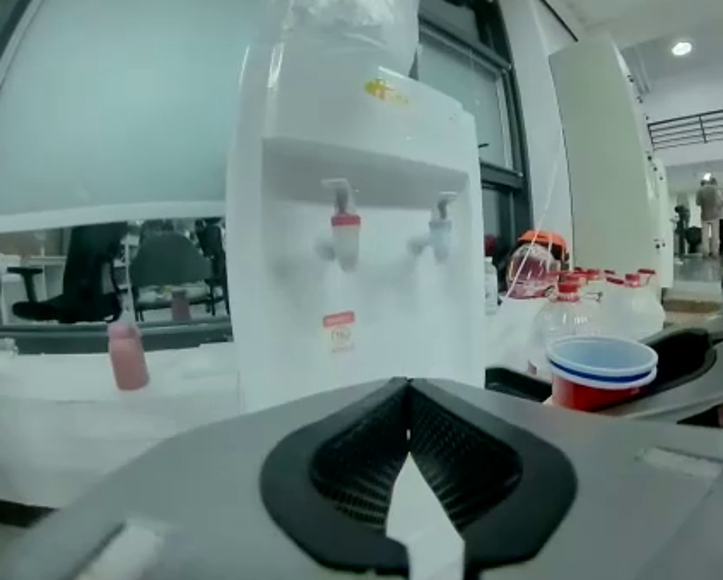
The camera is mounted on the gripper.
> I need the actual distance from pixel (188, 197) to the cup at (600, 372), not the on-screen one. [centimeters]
Straight line: 97.8cm.
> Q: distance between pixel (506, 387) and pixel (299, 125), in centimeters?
Looks like 92.3cm.
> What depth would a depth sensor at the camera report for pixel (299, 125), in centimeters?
It's roughly 19.1cm from the lens.
